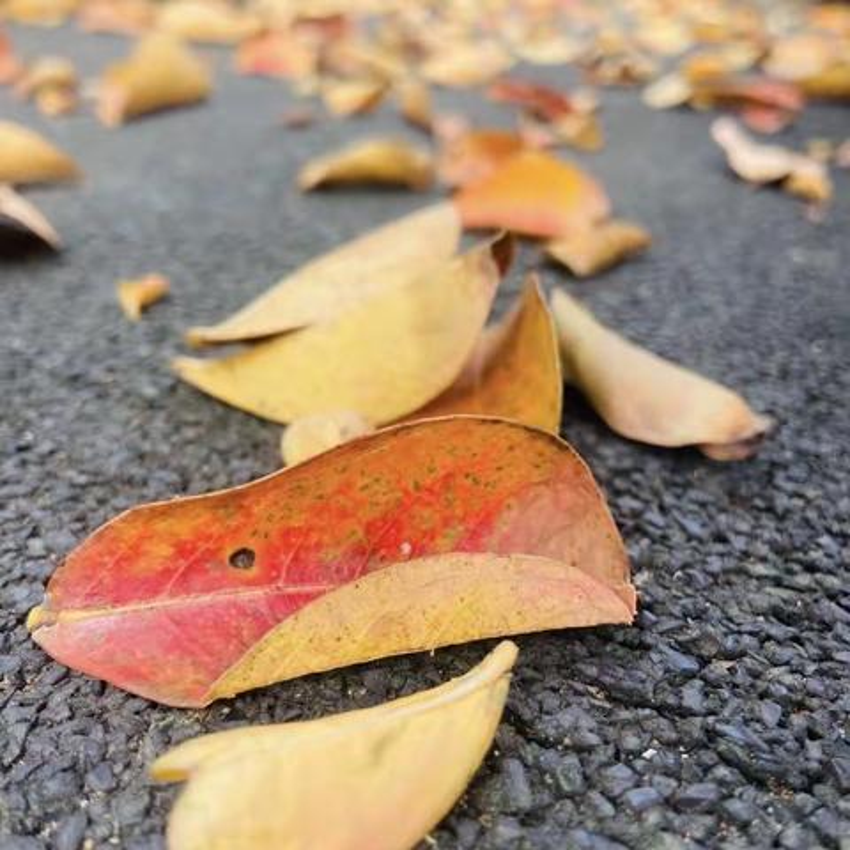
> Let me know the depth of the leaf lying flat on ground at (342, 544). (Unit: m) Tell me briefly.
It's about 0.215 meters away.
> Let me know the depth of the brown withered leaf at (365, 349). (Unit: m) Tell me briefly.
It's about 0.261 meters away.
> Let me know the depth of the point at (810, 579). (Unit: m) Tell me briefly.
It's about 0.235 meters away.
> Let me know the depth of the point at (803, 323). (Unit: m) Tell me briefly.
It's about 0.319 meters away.
